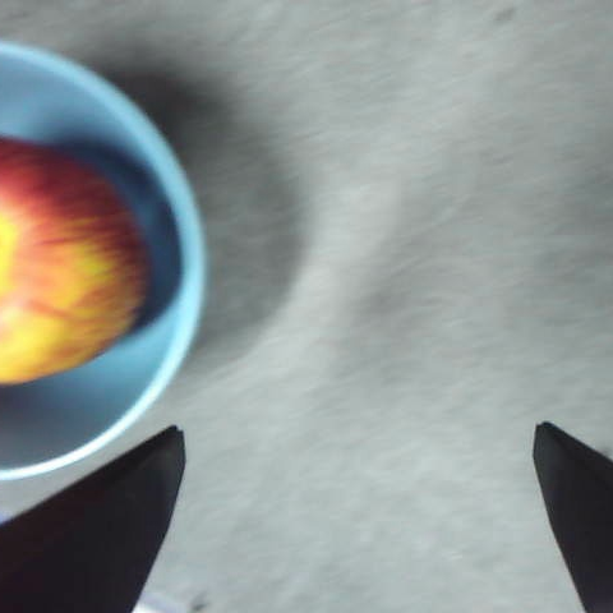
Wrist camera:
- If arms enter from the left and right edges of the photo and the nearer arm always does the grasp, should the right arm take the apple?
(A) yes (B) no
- (B)
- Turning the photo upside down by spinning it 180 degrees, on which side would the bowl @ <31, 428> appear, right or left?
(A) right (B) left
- (A)
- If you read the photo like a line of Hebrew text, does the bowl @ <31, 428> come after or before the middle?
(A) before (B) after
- (B)
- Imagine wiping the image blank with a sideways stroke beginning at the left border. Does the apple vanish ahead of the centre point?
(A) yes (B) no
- (A)
